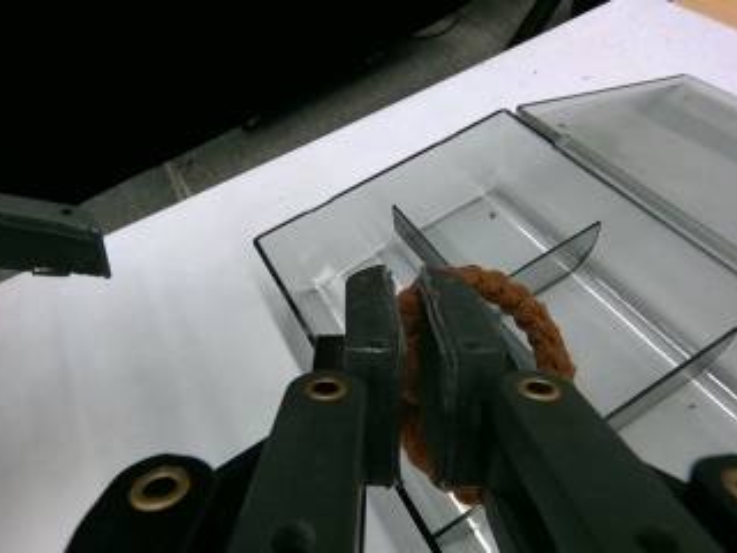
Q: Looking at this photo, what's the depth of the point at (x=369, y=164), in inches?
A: 11.1 inches
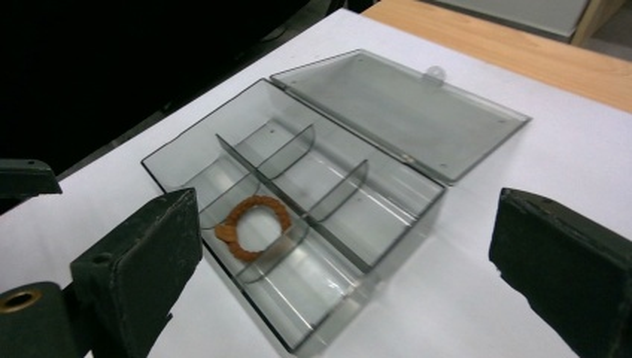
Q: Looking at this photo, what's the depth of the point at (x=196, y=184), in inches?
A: 11.1 inches
